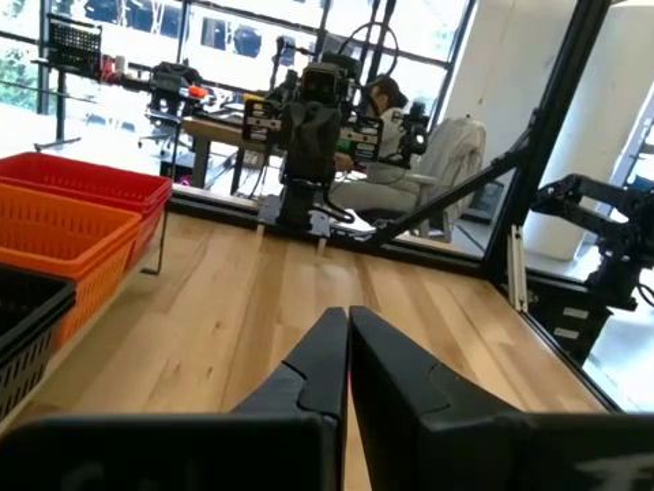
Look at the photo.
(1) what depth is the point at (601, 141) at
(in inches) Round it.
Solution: 143
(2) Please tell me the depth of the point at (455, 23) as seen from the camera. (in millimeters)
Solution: 3549
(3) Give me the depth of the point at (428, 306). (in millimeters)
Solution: 620
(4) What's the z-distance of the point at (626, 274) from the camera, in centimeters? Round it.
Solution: 78
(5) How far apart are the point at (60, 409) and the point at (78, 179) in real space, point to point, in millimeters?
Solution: 242
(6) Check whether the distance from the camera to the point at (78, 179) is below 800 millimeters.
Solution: Yes
